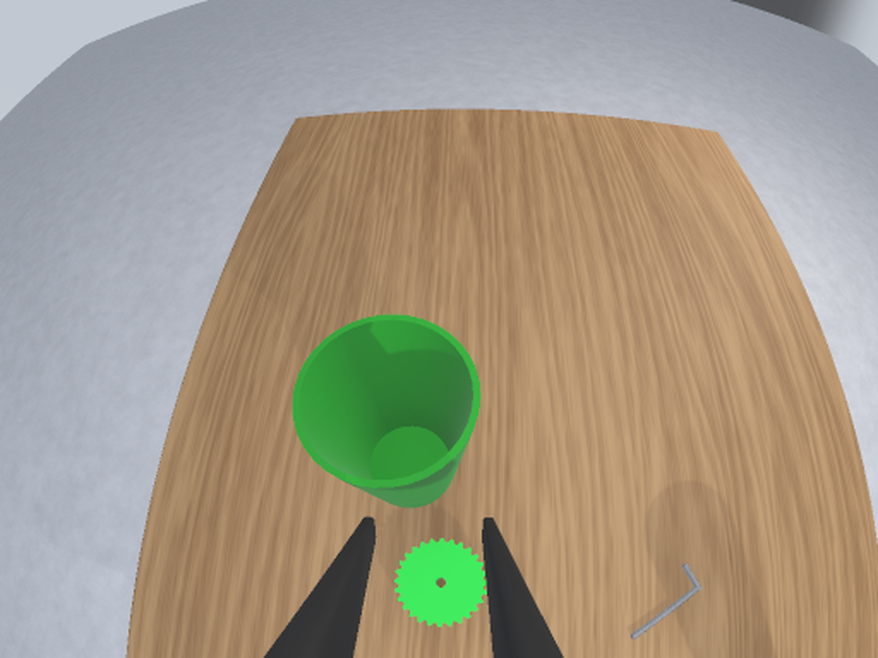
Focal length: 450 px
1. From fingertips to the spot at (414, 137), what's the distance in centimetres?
39.8
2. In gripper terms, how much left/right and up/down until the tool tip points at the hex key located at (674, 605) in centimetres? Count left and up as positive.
(-13.8, -8.7)
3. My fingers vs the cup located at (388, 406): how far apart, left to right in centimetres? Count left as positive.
2.6
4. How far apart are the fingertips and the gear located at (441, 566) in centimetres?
7.6
